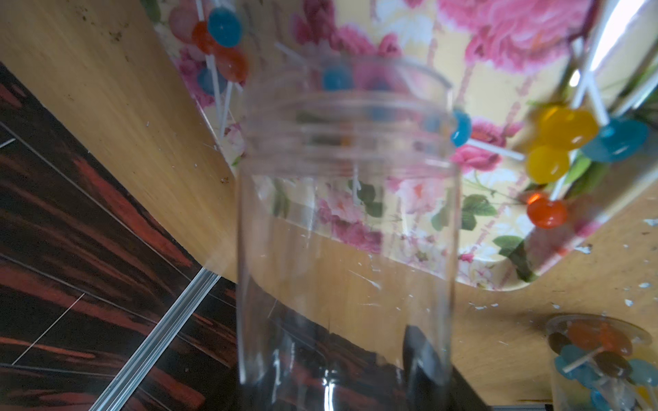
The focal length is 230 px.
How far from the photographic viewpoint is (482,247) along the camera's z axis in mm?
144

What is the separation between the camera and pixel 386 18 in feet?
0.266

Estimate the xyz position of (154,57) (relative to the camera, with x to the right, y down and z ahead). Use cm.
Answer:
(-11.2, -8.6, 14.0)

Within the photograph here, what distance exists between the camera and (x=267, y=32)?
0.099 metres

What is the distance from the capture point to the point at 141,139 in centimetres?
21.8

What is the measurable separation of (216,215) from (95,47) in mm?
167

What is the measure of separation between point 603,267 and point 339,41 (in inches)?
6.90

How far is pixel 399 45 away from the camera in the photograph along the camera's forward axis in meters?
0.085

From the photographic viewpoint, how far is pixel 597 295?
142mm

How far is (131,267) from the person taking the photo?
1.505ft

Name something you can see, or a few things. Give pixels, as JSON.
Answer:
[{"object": "clear plastic jar", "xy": [345, 214]}]

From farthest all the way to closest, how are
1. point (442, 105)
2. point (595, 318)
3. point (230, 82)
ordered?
point (595, 318) > point (230, 82) > point (442, 105)

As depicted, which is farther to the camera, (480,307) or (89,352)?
(89,352)

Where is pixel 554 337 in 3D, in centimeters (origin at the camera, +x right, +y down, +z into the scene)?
(17.0, 9.5, 18.0)

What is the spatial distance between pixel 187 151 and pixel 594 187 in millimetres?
261

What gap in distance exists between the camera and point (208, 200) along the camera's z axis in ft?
0.840

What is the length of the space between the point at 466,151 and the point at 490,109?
0.019 m

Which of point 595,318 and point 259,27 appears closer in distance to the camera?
point 259,27
